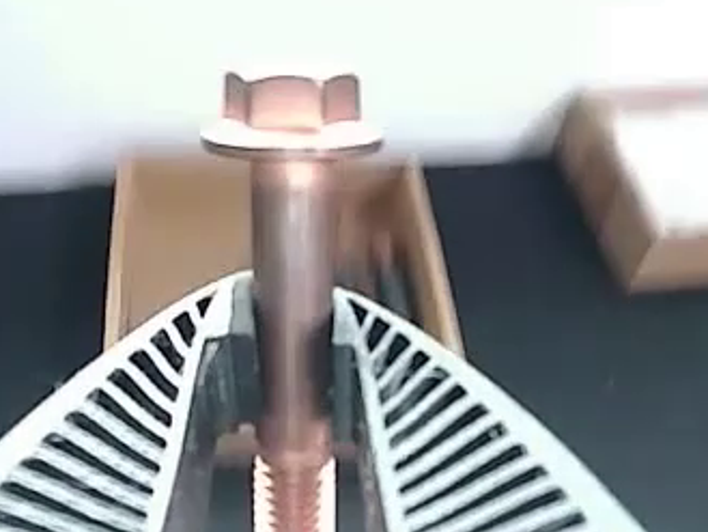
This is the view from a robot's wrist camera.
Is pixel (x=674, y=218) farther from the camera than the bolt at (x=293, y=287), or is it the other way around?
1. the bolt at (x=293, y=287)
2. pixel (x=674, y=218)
2. pixel (x=674, y=218)

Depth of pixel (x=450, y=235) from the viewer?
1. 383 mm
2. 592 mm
2. 592 mm

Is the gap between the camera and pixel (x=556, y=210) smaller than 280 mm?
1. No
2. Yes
1. No

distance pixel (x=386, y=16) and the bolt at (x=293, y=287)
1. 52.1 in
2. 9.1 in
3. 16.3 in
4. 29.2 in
3. 16.3 in

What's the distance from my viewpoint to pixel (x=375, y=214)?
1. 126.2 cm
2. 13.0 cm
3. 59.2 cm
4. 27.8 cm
3. 59.2 cm

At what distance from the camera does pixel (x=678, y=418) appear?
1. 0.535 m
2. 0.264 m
1. 0.535 m

